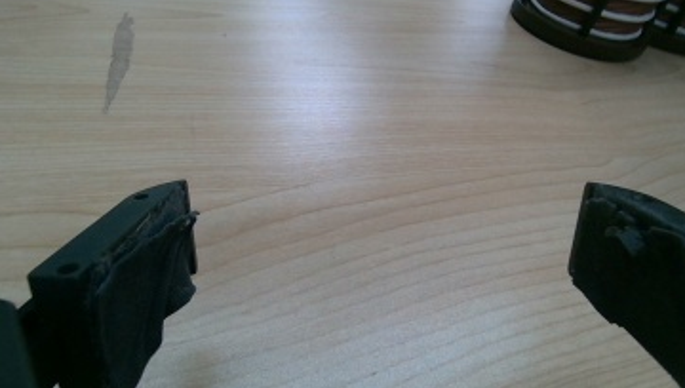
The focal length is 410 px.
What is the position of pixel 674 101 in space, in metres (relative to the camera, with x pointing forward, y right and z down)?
(0.277, 0.224, -0.062)

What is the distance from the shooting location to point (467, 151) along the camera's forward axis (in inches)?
7.82

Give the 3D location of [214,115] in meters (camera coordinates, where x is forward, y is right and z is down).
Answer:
(0.185, -0.058, -0.036)

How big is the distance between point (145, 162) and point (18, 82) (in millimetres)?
78

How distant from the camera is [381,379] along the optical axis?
0.12 metres

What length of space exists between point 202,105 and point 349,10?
14.9 cm

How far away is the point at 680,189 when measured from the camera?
0.679ft

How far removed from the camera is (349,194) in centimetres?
16.5

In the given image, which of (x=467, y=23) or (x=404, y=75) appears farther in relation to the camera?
(x=467, y=23)

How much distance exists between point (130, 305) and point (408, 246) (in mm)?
102

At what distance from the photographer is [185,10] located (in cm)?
24.7

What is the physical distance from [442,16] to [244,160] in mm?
217

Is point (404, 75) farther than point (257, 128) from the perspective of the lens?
Yes

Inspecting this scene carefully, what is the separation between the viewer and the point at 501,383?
0.401 feet

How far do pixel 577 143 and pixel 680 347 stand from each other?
173 millimetres

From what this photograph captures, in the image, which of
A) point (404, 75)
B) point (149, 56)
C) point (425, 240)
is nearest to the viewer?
point (425, 240)

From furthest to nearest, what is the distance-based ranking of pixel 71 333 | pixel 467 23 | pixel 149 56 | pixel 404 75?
pixel 467 23
pixel 404 75
pixel 149 56
pixel 71 333

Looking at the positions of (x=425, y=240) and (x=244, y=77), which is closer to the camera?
(x=425, y=240)

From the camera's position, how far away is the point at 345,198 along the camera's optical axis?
163 millimetres

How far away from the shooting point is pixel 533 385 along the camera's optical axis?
12.4 centimetres

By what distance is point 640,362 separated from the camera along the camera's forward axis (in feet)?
0.44

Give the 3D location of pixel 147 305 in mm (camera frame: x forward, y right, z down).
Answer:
(75, -36, 20)

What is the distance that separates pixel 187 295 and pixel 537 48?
0.30 m
